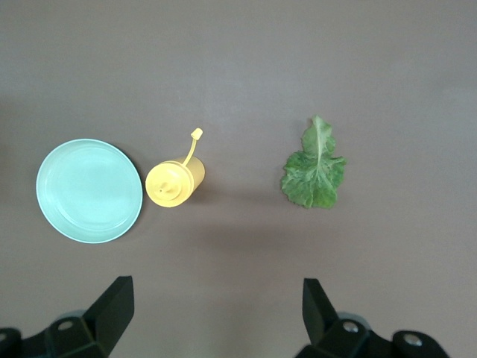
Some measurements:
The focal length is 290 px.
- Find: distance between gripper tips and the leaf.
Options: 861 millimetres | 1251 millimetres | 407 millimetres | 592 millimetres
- 407 millimetres
